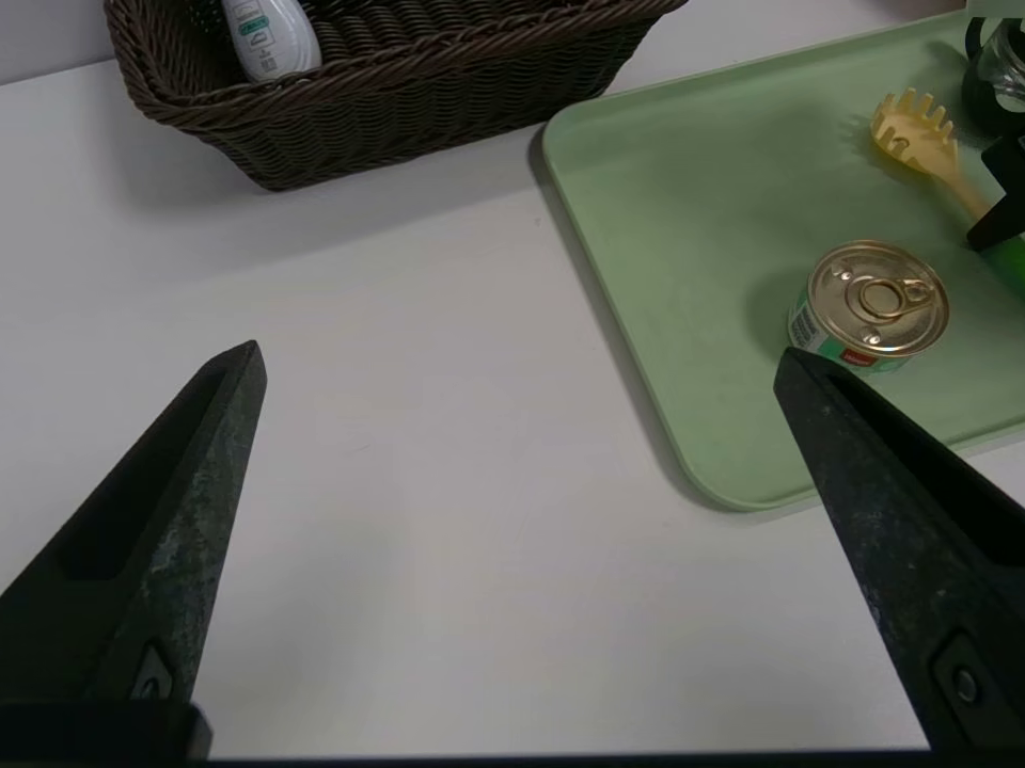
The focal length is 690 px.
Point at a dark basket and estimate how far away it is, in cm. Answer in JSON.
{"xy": [446, 70], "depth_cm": 33.9}
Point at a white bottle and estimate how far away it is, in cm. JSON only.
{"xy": [285, 35], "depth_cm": 39.5}
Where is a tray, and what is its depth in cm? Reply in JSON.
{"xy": [722, 174], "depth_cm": 41.3}
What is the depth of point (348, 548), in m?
0.327
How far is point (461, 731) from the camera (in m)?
0.290
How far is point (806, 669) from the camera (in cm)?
29.4
